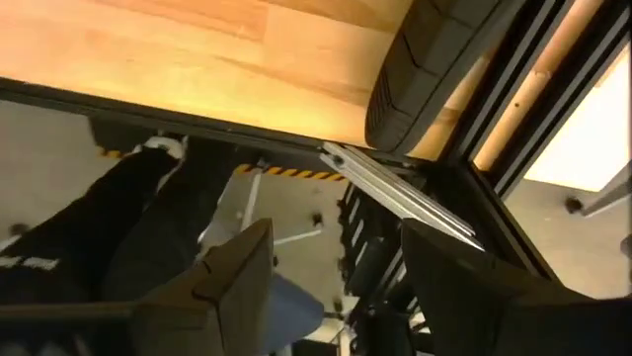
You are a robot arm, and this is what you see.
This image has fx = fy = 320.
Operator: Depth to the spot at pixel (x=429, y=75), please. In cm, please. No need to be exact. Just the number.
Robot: 20
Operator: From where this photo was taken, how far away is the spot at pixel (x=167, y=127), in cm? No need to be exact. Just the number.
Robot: 27
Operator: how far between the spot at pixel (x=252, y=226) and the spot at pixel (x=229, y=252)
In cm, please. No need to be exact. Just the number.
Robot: 2
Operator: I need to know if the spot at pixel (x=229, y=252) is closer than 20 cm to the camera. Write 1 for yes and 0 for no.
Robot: 1
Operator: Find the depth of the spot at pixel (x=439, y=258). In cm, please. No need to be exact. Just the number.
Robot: 8
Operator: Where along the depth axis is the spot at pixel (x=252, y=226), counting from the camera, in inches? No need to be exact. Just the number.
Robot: 4
